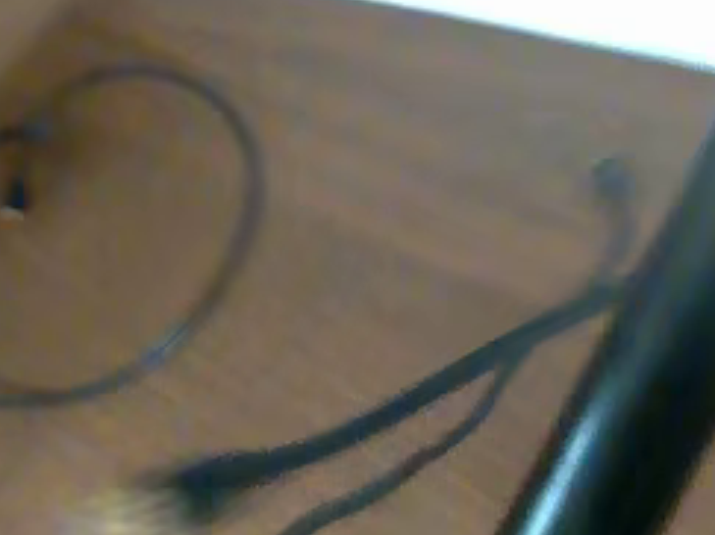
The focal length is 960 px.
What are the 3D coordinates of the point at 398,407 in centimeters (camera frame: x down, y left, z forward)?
(6.4, -1.9, 43.1)

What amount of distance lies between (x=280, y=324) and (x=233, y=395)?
4.3 cm

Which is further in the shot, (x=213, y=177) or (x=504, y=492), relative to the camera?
(x=213, y=177)

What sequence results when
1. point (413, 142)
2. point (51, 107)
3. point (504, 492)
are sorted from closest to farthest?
point (504, 492) < point (413, 142) < point (51, 107)

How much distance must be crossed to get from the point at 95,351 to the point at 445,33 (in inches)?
10.56

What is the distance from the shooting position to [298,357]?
0.47m

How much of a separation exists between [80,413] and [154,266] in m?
0.10

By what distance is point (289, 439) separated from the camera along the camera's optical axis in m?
0.45

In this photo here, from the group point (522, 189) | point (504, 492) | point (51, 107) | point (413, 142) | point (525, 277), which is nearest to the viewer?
point (504, 492)

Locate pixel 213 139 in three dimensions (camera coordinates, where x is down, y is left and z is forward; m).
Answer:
(-0.077, 0.088, 0.601)

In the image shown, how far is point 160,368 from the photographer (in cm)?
51.4

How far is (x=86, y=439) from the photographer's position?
1.677 ft

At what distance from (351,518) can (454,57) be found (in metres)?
0.27

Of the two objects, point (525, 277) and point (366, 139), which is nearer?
point (525, 277)

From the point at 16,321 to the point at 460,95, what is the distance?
302mm

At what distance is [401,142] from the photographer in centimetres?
52.4

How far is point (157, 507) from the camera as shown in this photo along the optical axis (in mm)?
463

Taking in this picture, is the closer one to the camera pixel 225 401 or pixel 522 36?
pixel 225 401

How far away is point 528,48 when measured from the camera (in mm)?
519

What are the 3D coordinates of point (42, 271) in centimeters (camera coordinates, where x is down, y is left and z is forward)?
(0.4, 19.7, 60.9)

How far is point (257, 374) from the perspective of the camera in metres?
0.48

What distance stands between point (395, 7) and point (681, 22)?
0.19m

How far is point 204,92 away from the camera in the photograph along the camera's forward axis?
63.2 centimetres
